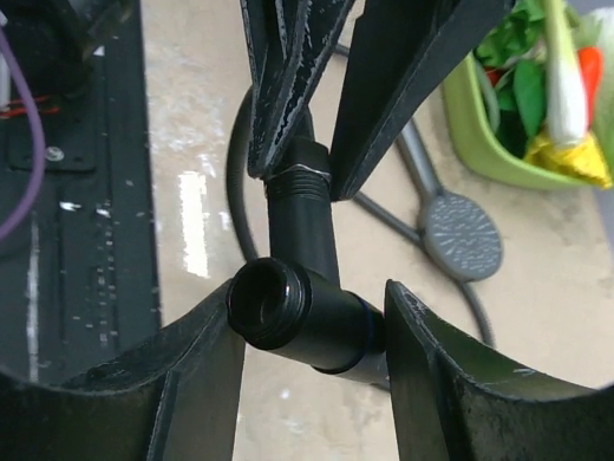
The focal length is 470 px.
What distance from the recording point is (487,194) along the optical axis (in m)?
0.65

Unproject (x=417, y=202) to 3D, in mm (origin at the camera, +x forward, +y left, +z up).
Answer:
(592, -142, 36)

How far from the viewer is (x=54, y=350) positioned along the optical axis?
0.38 metres

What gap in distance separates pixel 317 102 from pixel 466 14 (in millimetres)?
470

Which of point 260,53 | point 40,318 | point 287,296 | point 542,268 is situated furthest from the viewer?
point 542,268

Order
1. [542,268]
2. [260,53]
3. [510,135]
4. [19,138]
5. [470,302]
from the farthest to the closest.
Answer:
[542,268] > [510,135] > [470,302] > [19,138] > [260,53]

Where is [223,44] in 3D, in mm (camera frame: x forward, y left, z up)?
(547, 97, 218)

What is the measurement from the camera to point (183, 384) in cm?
7.7

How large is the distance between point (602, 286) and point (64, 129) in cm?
75.4

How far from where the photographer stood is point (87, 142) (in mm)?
440

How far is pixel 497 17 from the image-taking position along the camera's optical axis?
4.80 inches

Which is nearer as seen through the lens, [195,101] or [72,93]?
[72,93]

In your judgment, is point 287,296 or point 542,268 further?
point 542,268

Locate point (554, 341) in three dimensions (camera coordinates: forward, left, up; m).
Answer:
(0.619, -0.338, -0.151)

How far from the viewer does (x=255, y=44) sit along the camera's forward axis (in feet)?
0.48

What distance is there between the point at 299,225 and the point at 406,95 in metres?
0.05

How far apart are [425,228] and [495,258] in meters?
0.10

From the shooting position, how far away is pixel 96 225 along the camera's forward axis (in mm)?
425

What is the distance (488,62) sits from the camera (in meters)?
0.63

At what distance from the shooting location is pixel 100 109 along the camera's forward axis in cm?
46.2

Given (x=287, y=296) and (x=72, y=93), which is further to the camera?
(x=72, y=93)

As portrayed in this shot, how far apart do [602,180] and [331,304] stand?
24.50 inches

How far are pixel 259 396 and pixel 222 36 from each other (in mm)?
405
